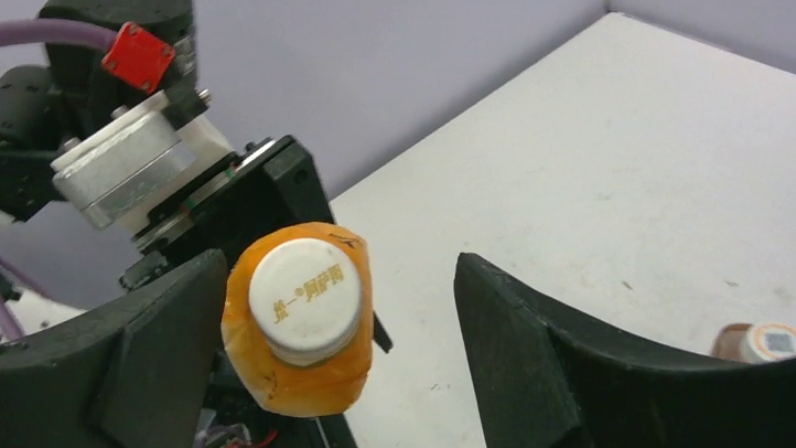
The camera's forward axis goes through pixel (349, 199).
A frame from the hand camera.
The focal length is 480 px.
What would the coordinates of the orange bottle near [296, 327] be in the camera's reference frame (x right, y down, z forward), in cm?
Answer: (-1.6, 3.9, 14.5)
